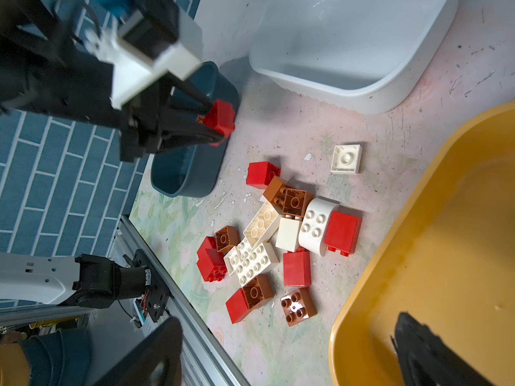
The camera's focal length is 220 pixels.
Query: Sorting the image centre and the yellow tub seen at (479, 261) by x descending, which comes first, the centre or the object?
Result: the object
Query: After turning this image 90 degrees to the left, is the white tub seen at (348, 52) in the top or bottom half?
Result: top
